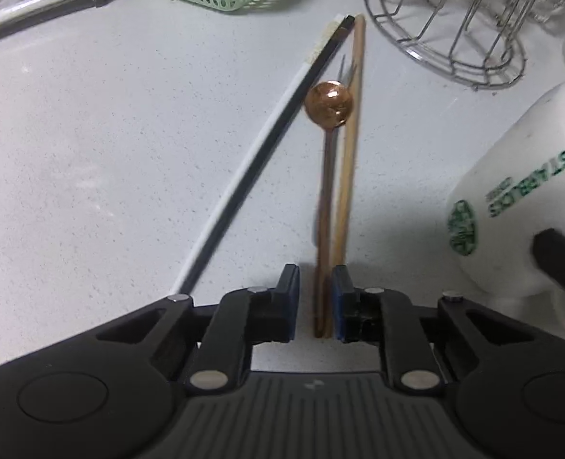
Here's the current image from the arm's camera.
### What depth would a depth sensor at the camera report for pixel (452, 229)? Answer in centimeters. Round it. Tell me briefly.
The camera sees pixel (452, 229) at a depth of 19 centimetres.

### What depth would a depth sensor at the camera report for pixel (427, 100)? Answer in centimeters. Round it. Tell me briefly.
The camera sees pixel (427, 100) at a depth of 23 centimetres.

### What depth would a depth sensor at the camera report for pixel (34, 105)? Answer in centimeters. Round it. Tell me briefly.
The camera sees pixel (34, 105) at a depth of 21 centimetres.

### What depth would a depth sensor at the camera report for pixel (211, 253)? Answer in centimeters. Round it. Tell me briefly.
The camera sees pixel (211, 253) at a depth of 19 centimetres.

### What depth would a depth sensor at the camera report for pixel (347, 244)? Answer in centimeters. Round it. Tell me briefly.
The camera sees pixel (347, 244) at a depth of 19 centimetres.

